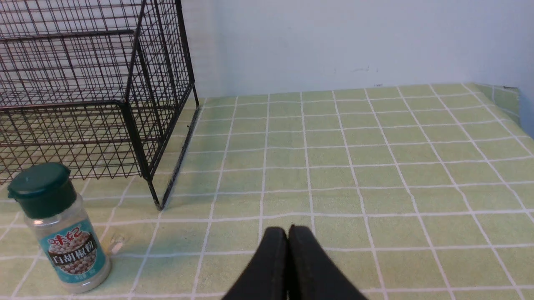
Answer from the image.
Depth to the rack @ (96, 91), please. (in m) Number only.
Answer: 0.570
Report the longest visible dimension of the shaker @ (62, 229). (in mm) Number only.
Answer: 106
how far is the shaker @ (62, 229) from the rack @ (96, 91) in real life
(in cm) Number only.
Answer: 35.6
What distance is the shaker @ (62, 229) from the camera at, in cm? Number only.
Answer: 26.9
